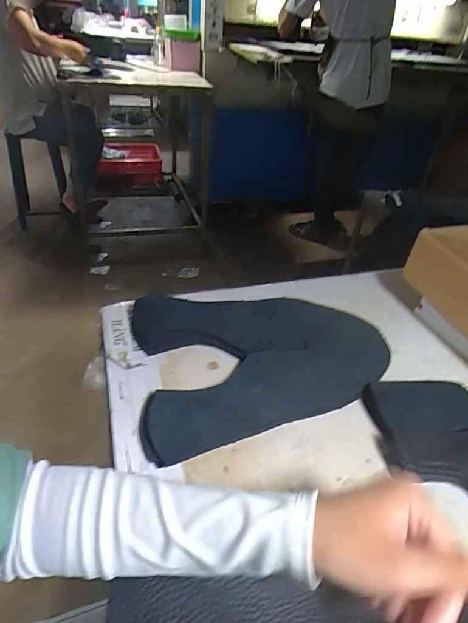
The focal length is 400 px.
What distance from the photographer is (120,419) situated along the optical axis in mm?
399

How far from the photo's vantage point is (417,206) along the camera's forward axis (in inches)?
51.74

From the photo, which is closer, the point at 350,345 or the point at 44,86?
the point at 350,345

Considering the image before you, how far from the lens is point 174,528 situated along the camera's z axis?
255 millimetres

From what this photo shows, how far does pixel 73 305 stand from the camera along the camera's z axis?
2062 millimetres

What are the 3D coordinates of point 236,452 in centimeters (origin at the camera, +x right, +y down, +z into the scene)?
(0.2, 13.4, 37.9)

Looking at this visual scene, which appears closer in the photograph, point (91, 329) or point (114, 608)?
point (114, 608)

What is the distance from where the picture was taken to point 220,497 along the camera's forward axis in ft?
0.851

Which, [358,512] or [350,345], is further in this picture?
[350,345]

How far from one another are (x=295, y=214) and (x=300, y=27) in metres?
0.950

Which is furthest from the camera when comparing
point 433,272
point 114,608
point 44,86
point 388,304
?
point 44,86

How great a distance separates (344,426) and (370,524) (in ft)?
0.644

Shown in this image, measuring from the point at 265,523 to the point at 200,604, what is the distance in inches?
3.90

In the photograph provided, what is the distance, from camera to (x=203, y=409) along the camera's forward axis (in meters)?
0.395

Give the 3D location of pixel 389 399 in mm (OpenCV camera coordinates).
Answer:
(165, 93, 425)

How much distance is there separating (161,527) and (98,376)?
89.3cm

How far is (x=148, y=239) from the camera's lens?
2351 millimetres

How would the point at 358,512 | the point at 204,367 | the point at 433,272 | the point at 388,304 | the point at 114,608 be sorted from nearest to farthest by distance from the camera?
the point at 358,512 < the point at 114,608 < the point at 204,367 < the point at 433,272 < the point at 388,304

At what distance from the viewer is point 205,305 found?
52.2 cm

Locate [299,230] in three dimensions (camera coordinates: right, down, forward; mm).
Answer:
(396, -487, 2406)

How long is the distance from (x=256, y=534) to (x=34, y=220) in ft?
9.283

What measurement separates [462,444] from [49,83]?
2449 mm

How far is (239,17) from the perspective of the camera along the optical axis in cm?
200.5
